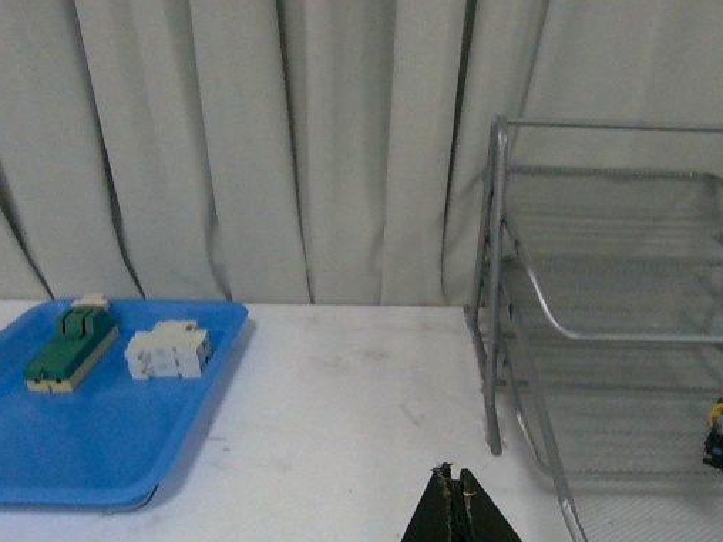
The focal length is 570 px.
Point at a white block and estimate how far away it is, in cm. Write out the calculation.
Position in the image: (165, 349)
Endpoints: (125, 349), (211, 349)
Size in pixels = 211 - 125 = 86 px
Real size ≈ 8.6 cm
Depth = focal length × real size / size in pixels = 570 × 8.6 / 86 = 57.0 cm
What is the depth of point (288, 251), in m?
0.680
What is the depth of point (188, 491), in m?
0.465
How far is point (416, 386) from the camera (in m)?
0.598
